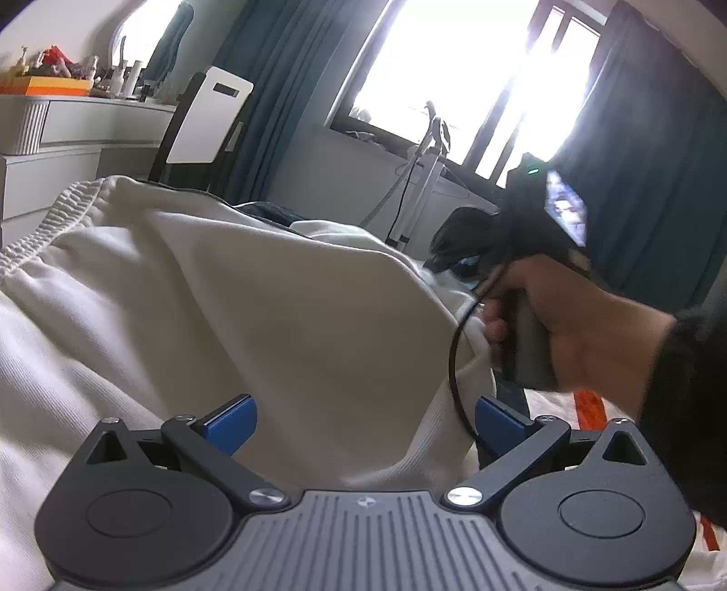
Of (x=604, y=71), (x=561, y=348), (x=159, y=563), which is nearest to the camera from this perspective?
(x=159, y=563)

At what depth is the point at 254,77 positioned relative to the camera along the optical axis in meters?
1.374

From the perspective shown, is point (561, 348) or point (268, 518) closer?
point (268, 518)

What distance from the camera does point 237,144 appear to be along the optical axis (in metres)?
1.491

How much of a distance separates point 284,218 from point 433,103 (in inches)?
43.80

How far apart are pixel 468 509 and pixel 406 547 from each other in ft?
0.058

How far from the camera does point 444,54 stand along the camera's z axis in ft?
4.611

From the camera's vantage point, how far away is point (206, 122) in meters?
0.957

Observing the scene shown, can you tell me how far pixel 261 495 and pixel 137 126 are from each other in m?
1.294

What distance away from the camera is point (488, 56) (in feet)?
4.461

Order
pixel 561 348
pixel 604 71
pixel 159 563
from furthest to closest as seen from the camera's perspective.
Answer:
pixel 604 71, pixel 561 348, pixel 159 563

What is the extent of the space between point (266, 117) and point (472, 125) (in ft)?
3.511

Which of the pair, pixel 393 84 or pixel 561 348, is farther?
pixel 393 84

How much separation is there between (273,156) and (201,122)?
0.634 m

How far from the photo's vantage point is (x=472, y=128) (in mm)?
1547

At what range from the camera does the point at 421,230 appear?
5.322 feet

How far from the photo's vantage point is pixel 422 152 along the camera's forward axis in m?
1.324

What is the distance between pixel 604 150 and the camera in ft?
4.036

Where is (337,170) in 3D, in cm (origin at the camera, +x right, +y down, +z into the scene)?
(-16.2, -74.7, 160.7)

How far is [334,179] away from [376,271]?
1.537 metres

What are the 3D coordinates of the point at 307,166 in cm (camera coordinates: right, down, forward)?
(-32.1, -78.7, 162.3)

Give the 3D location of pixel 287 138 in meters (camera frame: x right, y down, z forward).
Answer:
(-0.413, -0.906, 1.508)

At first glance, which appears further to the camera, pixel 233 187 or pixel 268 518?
pixel 233 187
